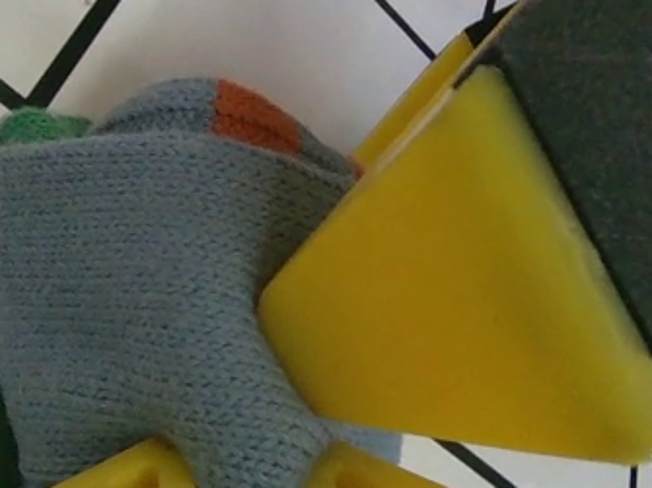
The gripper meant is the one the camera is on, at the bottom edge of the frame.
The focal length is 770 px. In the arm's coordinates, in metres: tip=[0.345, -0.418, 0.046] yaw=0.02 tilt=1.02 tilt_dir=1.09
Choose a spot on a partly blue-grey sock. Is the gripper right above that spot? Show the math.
Partly blue-grey sock: at (127, 244)
Spot straight below the gripper: (231, 484)
Error right in the picture: about -0.019 m
Error up in the picture: about 0.025 m
Picture right, in the arm's axes = (cos(yaw), sin(yaw)) = (cos(0.02), sin(0.02)) = (1.000, 0.020)
Picture up, in the arm's axes = (-sin(yaw), cos(yaw)) = (-0.020, 1.000)
Move = error right * picture right + error up * picture up = -0.019 * (1.000, 0.020) + 0.025 * (-0.020, 1.000) = (-0.019, 0.025) m
New position = tip + move = (0.345, -0.418) + (-0.019, 0.025) = (0.326, -0.393) m
Distance to move = sqrt((-0.019)^2 + 0.025^2) = 0.031 m
Lined up (within 0.02 m)? 0.031 >= 0.02, so no
